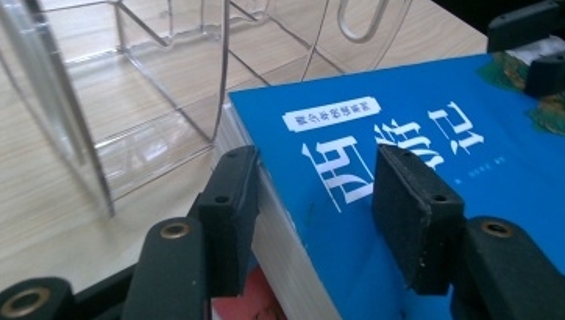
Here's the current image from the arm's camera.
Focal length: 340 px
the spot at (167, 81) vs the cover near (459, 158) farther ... the spot at (167, 81)
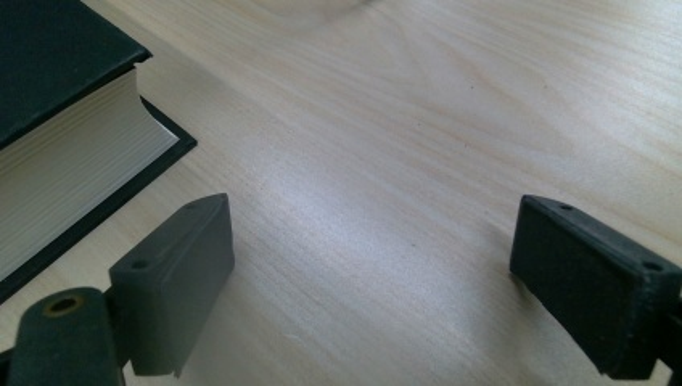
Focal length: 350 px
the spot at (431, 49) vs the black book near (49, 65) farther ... the spot at (431, 49)
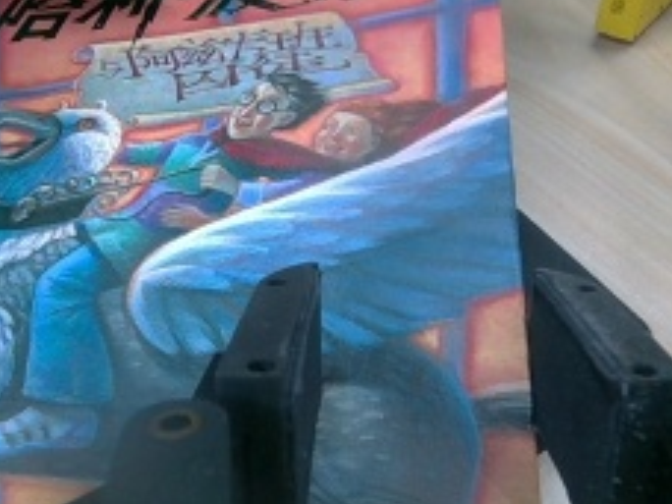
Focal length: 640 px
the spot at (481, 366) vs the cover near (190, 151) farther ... the cover near (190, 151)
